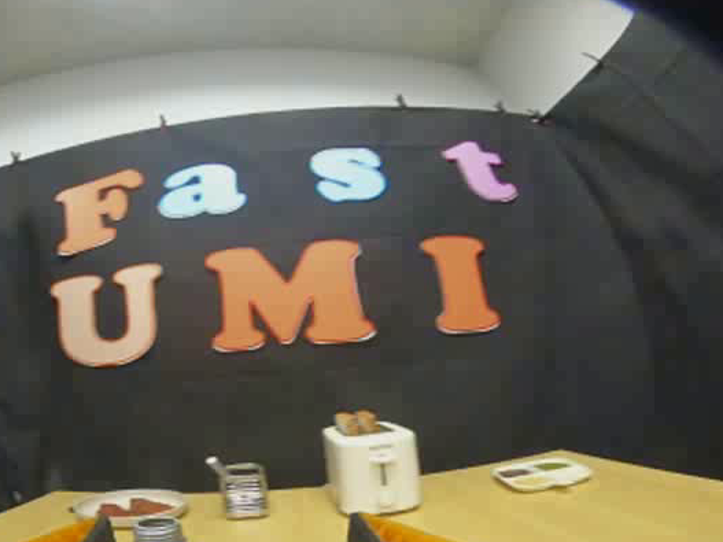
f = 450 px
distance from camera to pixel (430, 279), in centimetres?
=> Approximately 90.5 cm.
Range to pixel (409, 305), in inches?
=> Approximately 34.6 in.
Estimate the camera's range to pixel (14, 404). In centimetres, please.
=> Approximately 66.7 cm.
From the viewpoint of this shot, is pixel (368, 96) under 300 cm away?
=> Yes.
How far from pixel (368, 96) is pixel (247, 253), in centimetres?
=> Approximately 89.0 cm.
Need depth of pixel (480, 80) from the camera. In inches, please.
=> Approximately 63.8 in.
